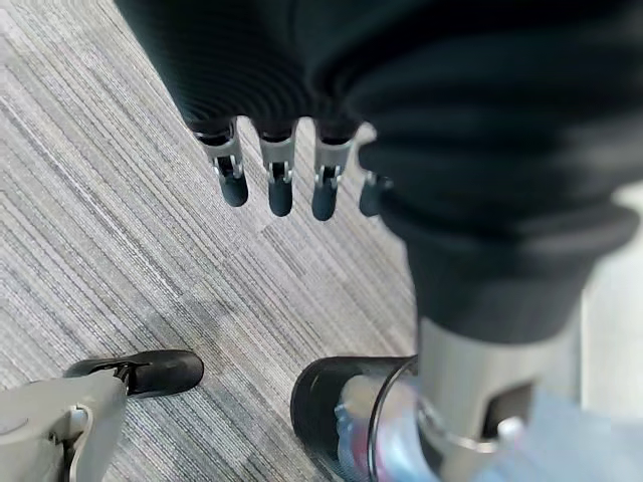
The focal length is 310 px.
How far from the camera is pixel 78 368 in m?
0.429

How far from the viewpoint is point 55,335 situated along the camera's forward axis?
436mm

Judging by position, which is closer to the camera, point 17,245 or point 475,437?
point 475,437

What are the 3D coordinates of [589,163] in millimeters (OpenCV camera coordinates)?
(40, -15, 49)

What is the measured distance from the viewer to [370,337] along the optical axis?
610 millimetres

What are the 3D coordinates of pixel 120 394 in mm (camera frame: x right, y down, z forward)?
(-203, 131, 307)

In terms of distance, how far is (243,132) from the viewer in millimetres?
577

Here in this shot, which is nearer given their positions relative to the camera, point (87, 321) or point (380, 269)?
point (87, 321)

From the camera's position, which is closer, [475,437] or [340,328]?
[475,437]

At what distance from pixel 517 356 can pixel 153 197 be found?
1.823ft

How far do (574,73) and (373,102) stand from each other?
3.1 cm

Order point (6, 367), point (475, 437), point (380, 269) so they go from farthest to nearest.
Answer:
point (380, 269) → point (6, 367) → point (475, 437)

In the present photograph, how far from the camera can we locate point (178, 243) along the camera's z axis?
508 millimetres

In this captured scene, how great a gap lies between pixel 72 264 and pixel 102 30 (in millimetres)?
386

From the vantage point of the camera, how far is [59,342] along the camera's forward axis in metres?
0.436

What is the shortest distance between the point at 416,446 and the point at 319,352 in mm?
309

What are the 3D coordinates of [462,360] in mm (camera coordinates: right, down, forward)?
(30, 23, 70)

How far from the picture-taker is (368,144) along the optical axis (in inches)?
2.74

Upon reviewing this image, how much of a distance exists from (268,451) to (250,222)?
0.383m

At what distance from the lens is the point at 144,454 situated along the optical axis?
453 millimetres

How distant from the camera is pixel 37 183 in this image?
45.4 cm

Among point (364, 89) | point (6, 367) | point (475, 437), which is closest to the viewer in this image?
point (364, 89)
